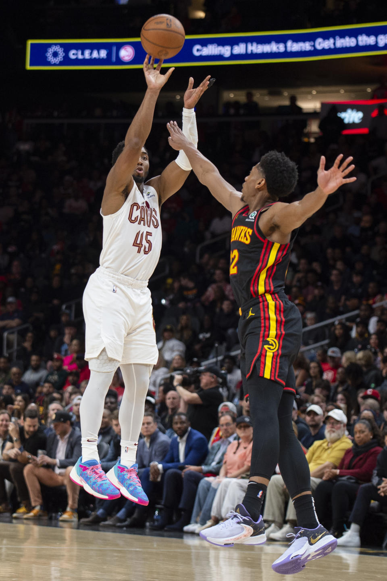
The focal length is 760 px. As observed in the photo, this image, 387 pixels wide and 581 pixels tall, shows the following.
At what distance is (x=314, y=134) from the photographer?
1858 centimetres

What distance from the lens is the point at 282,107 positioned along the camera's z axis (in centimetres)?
1930

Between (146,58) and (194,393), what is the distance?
5.53m

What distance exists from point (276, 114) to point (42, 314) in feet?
25.6

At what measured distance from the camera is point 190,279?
14789 millimetres

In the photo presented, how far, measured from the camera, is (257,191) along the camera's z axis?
4.51 meters

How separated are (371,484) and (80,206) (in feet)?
39.4

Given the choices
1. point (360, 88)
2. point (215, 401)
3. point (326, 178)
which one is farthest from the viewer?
point (360, 88)

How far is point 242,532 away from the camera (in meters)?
3.95

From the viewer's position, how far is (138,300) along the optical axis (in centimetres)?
500

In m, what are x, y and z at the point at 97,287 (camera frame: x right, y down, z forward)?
(-0.63, -0.02, 4.93)

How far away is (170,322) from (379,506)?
6.57 metres

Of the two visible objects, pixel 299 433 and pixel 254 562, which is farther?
pixel 299 433

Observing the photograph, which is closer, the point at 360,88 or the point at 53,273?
the point at 53,273

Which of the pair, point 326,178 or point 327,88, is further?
point 327,88

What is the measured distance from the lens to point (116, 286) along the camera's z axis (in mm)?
4938

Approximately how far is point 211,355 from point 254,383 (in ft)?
28.1

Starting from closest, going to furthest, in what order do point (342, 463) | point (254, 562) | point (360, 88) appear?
point (254, 562)
point (342, 463)
point (360, 88)

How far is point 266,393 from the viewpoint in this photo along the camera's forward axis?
412 centimetres

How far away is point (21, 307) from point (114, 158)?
1122cm

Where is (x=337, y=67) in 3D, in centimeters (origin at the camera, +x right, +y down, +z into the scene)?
(360, -558, 1900)

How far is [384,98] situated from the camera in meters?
18.4

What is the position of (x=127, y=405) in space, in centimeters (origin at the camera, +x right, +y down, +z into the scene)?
(-45, 77, 512)
